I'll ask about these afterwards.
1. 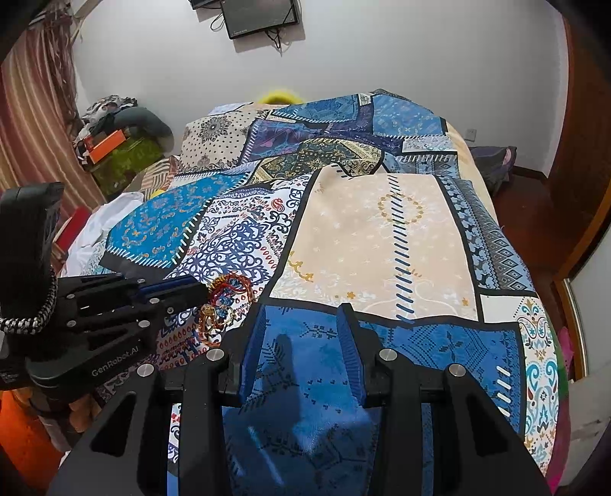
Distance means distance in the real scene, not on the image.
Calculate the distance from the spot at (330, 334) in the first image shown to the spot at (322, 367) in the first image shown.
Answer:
2.3 centimetres
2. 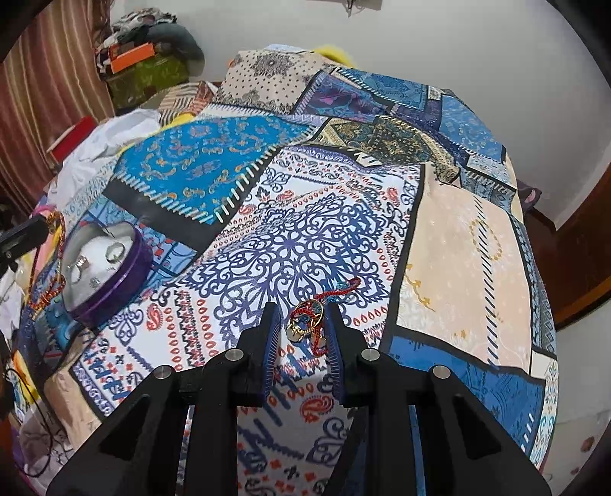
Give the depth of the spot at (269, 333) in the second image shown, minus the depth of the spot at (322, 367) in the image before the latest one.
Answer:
-3.3 centimetres
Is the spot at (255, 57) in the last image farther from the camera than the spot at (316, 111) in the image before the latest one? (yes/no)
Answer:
no
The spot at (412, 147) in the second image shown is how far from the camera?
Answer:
33.3 centimetres
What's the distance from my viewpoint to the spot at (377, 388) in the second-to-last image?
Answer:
6.4 centimetres
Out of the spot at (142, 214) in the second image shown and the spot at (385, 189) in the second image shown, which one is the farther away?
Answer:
the spot at (142, 214) in the second image shown
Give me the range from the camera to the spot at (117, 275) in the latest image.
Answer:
14.5 centimetres
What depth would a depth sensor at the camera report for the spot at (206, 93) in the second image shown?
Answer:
76.1 centimetres
